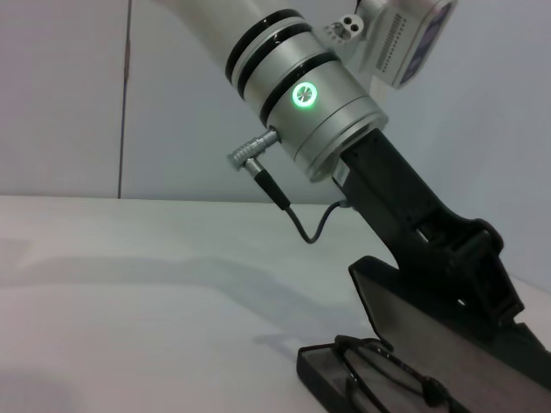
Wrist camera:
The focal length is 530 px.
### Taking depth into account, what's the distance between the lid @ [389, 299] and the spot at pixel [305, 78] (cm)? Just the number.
13.7

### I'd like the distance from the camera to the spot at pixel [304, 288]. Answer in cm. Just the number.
49.0

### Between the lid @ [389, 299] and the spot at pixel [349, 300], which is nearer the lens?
lid @ [389, 299]

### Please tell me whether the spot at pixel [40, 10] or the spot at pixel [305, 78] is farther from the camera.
spot at pixel [40, 10]

